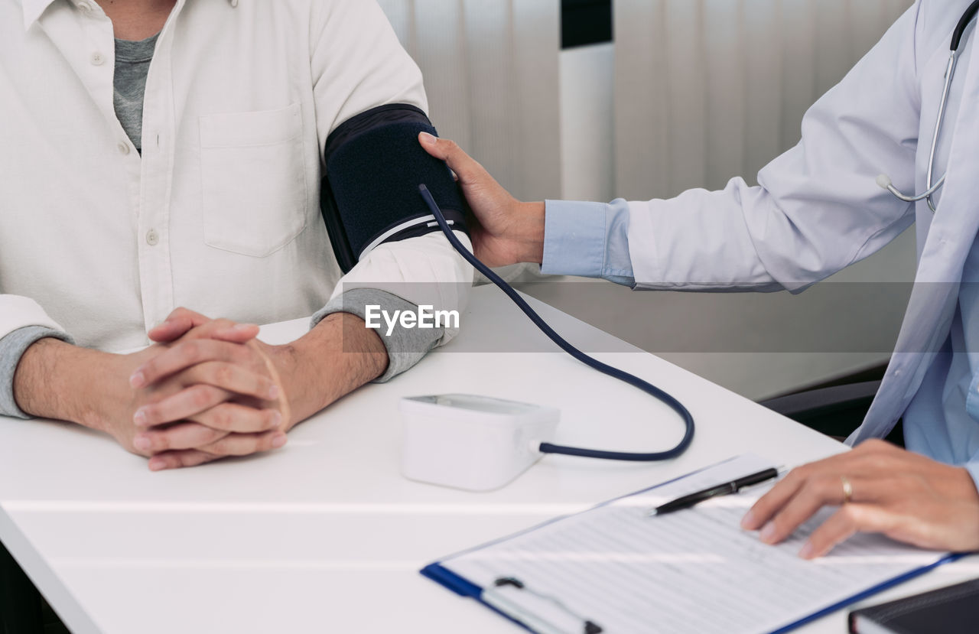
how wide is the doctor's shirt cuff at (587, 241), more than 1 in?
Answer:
Yes
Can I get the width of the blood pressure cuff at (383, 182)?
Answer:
Side to side, the width of the blood pressure cuff at (383, 182) is about 5.5 in.
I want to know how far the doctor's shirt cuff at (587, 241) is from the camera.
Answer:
The image puts the doctor's shirt cuff at (587, 241) at a depth of 52.4 in.
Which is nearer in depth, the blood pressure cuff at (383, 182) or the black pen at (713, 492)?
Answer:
In this photo, of the blood pressure cuff at (383, 182) and the black pen at (713, 492), the one closer to the camera is the black pen.
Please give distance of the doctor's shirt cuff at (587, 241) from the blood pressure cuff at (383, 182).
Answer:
The real-world distance between the doctor's shirt cuff at (587, 241) and the blood pressure cuff at (383, 182) is approximately 8.5 in.
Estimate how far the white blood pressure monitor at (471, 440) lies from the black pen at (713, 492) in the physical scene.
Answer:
The vector from the black pen at (713, 492) to the white blood pressure monitor at (471, 440) has a length of 6.9 in.
